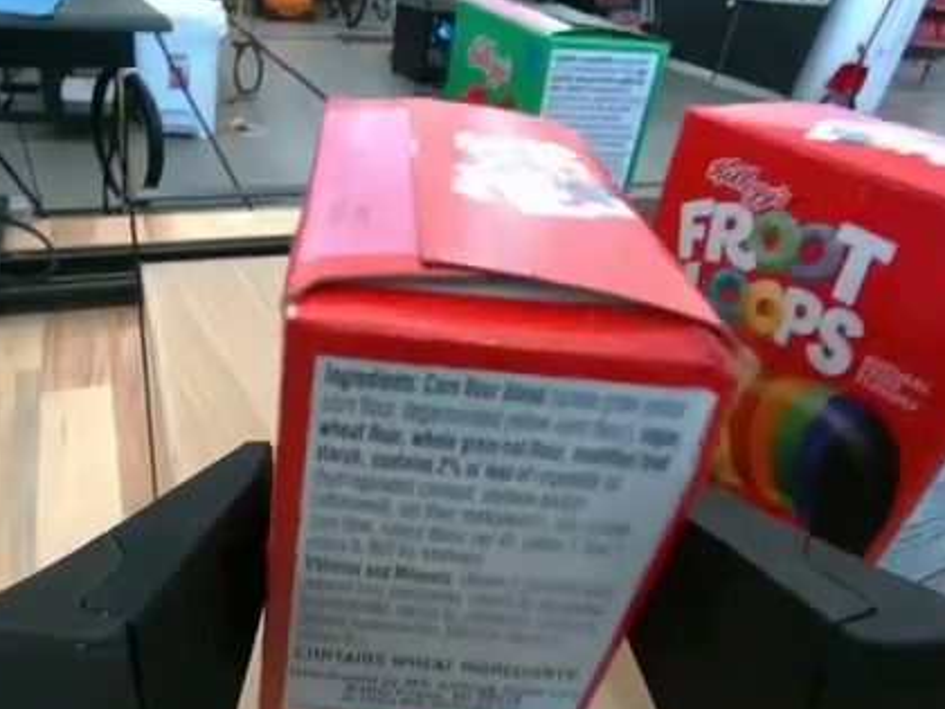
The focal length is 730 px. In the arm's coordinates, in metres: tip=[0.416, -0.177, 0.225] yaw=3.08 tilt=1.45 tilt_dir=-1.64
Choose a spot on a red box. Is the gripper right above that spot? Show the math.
Red box: at (507, 383)
Where the gripper would land: (435, 476)
Gap right in the image ≈ -0.001 m
Gap up in the image ≈ -0.031 m (as if seen from straight overhead; perspective puts the point's pixel above the landing spot)
Image right, in the arm's axes = (cos(yaw), sin(yaw)) = (cos(3.08), sin(3.08)) = (-0.998, 0.062)
Image up, in the arm's axes = (-sin(yaw), cos(yaw)) = (-0.062, -0.998)
Move = gap right · image right + gap up · image up = -0.001 · (-0.998, 0.062) + (-0.031) · (-0.062, -0.998) = (0.003, 0.031) m
Goal = tip + move = (0.416, -0.177) + (0.003, 0.031) = (0.419, -0.146) m
Length of the move = √(0.003² + 0.031²) = 0.031 m
Lined up (within 0.02 m)? 0.031 ≥ 0.02, so no
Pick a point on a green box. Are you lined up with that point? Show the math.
Green box: at (552, 64)
Where the gripper would land: (435, 476)
Gap right in the image ≈ 0.040 m
Gap up in the image ≈ 0.143 m
Image right, in the arm's axes = (cos(yaw), sin(yaw)) = (cos(3.08), sin(3.08)) = (-0.998, 0.062)
Image up, in the arm's axes = (-sin(yaw), cos(yaw)) = (-0.062, -0.998)
Move = gap right · image right + gap up · image up = 0.040 · (-0.998, 0.062) + 0.143 · (-0.062, -0.998) = (-0.049, -0.140) m
Goal = tip + move = (0.416, -0.177) + (-0.049, -0.140) = (0.367, -0.317) m
Length of the move = √((-0.049)² + (-0.140)²) = 0.148 m
Lined up (within 0.02 m)? 0.148 ≥ 0.02, so no
